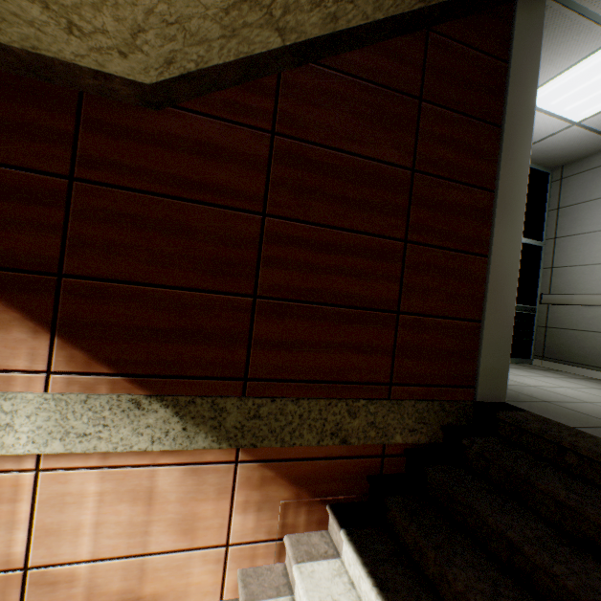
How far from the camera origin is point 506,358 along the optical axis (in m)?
2.37

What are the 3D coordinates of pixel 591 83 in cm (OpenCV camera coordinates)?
(315, -234, 329)

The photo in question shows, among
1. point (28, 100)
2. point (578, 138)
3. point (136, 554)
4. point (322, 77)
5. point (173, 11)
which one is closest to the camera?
point (173, 11)

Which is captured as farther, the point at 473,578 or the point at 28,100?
the point at 28,100

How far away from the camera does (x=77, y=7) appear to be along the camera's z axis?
3.60 ft

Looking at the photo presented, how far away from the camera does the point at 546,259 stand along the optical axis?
5069 mm

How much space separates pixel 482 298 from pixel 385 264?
34.6 inches

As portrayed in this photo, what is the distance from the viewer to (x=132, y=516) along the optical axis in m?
1.70

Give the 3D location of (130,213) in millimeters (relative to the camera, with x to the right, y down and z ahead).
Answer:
(-918, -468, 1664)

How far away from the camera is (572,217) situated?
476 centimetres

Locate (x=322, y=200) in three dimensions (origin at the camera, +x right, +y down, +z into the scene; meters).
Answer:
(0.15, -0.64, 1.96)

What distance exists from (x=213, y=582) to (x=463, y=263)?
265cm

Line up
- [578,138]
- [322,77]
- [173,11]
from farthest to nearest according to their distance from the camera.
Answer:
[578,138] → [322,77] → [173,11]

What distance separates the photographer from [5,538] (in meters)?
1.54

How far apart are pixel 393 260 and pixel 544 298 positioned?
14.6ft

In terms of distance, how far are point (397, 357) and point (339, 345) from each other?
1.48ft

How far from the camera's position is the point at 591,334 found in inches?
172

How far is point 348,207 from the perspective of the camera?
2.01 meters

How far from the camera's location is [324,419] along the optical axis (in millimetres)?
1966

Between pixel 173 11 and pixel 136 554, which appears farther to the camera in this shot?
pixel 136 554

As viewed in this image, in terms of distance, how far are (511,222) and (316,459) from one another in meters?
2.27

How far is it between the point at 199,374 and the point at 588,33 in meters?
4.37

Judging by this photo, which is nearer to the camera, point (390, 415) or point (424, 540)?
point (424, 540)
